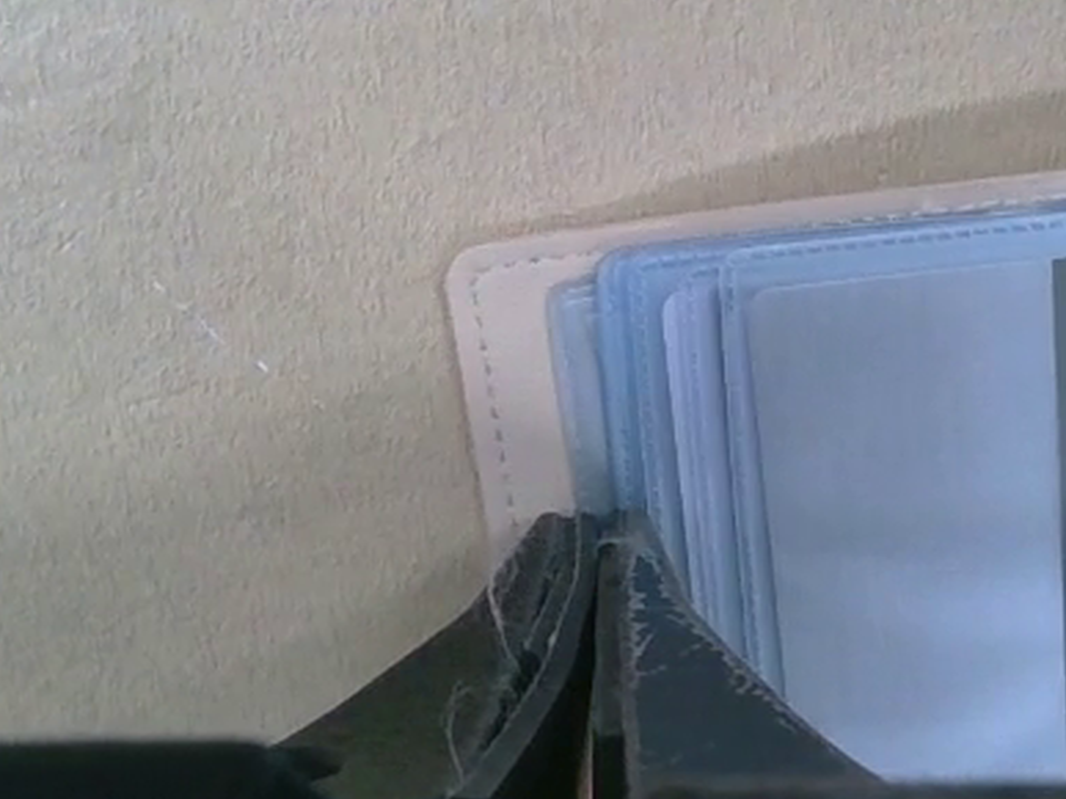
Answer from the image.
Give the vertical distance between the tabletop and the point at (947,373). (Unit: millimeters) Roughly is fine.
About 17 millimetres
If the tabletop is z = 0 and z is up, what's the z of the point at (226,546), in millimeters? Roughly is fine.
About 0 millimetres
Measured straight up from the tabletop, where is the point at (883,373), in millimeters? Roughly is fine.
About 16 millimetres
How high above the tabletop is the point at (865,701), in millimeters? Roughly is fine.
About 17 millimetres
